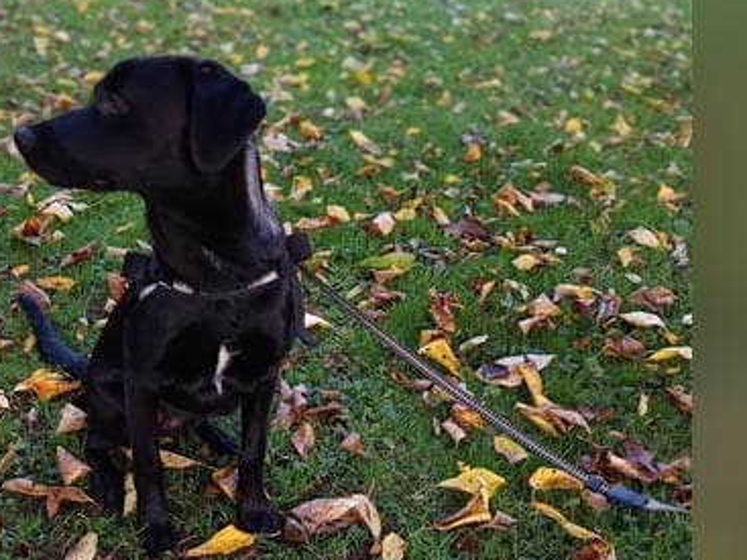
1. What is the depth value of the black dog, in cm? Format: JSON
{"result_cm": 133}
